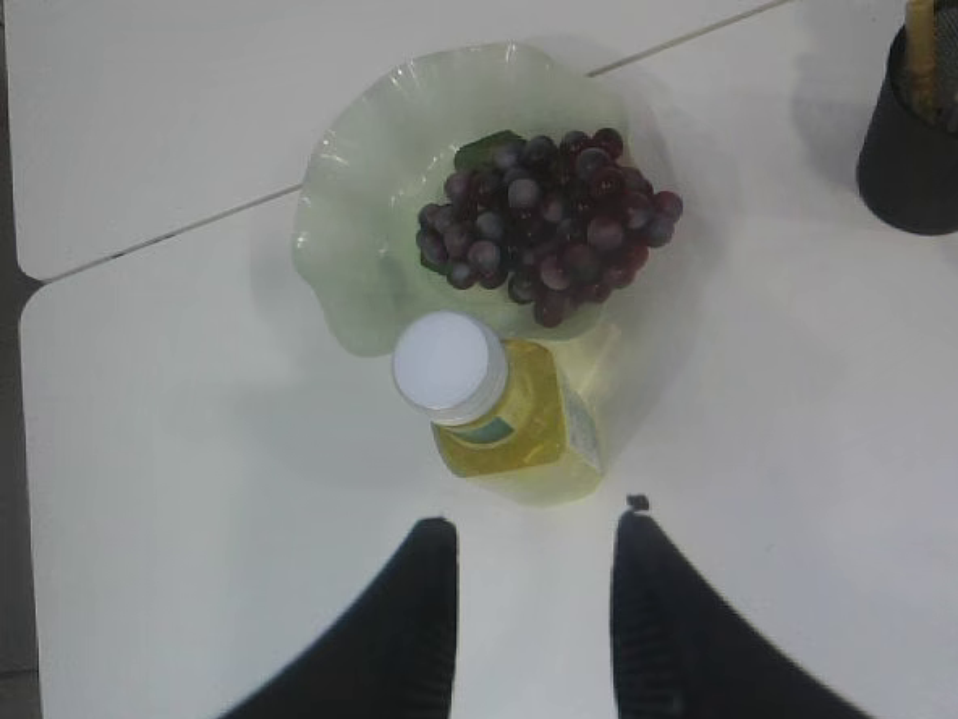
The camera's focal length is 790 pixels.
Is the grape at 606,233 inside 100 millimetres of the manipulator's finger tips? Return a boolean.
false
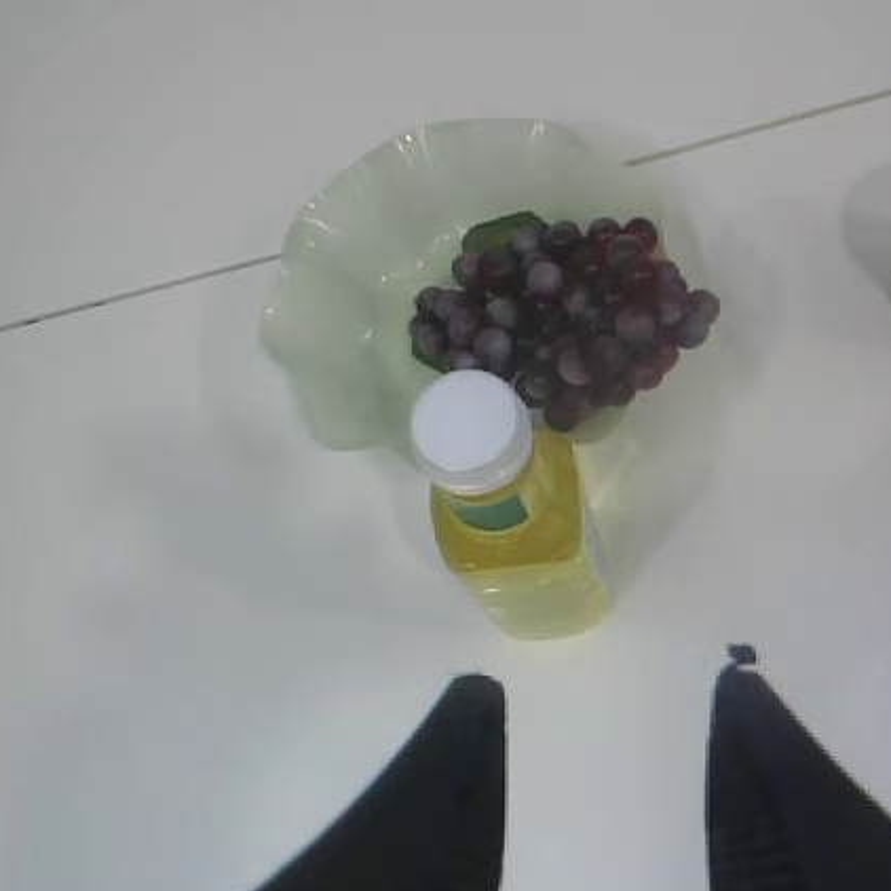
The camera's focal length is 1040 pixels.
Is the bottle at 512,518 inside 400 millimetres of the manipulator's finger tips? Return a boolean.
true
